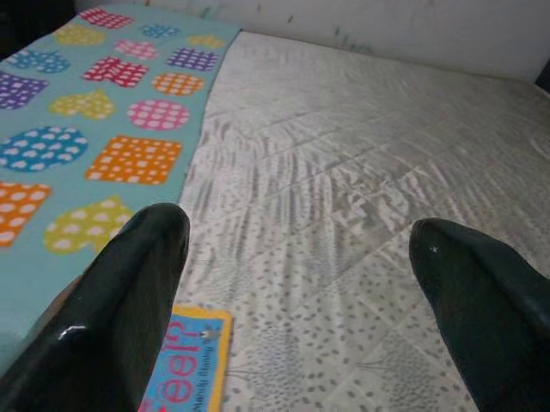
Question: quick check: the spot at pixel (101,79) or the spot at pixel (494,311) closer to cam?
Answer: spot at pixel (494,311)

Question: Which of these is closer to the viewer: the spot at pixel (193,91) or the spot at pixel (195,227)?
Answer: spot at pixel (195,227)

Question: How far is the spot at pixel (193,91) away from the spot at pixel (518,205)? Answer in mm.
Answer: 764

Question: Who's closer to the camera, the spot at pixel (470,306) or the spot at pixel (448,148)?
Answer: spot at pixel (470,306)

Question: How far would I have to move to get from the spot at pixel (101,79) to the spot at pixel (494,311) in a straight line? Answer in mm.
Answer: 927

